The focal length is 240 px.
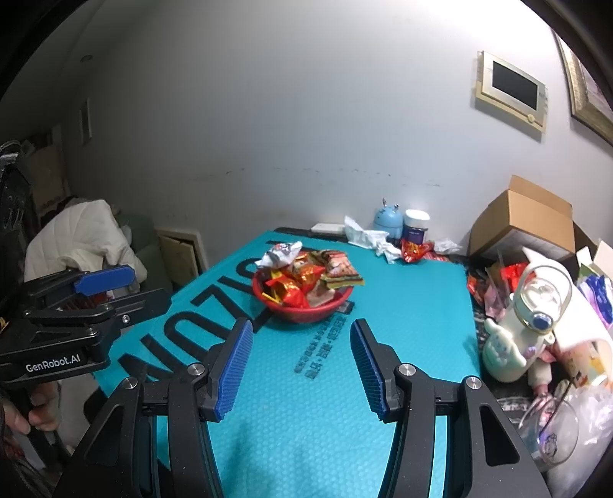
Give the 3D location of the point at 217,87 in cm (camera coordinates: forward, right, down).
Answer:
(63.5, -30.3, -62.2)

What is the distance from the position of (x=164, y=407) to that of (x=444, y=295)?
1.623 feet

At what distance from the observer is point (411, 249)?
0.538 meters

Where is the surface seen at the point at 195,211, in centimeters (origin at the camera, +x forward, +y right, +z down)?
(95.7, -47.3, -22.3)

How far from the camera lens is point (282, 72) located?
541 millimetres

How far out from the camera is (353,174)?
62.9cm

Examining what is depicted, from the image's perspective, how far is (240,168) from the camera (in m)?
0.764

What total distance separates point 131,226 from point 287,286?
1.153m

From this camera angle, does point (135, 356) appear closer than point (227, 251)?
Yes

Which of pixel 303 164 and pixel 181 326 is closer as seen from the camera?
pixel 181 326

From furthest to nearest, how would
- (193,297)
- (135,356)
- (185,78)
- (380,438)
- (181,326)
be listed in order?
(185,78)
(193,297)
(181,326)
(135,356)
(380,438)

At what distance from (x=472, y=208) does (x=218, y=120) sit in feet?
2.866

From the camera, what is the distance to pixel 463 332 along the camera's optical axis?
12.85 inches

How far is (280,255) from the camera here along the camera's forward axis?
1.258 feet

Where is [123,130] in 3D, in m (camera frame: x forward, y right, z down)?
(0.925, -1.050, -0.771)

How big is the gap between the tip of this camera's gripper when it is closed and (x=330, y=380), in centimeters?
21.4

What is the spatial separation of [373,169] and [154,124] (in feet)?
3.318

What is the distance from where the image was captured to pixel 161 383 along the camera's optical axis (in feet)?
0.227

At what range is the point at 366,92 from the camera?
49.5cm

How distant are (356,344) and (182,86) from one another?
1.078 metres

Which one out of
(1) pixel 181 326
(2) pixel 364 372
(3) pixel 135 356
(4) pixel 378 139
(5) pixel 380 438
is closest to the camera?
(2) pixel 364 372

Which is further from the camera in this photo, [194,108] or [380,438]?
[194,108]

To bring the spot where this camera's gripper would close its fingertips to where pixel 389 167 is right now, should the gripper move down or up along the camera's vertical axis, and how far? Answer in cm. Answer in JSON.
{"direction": "up", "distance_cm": 29.4}

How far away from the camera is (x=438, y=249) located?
542mm

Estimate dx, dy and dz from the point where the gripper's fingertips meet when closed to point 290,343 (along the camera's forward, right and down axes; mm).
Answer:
(230, -18, 94)

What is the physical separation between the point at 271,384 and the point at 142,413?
0.268 metres

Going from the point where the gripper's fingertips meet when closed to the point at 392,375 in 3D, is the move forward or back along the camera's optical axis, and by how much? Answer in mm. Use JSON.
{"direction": "back", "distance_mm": 56}
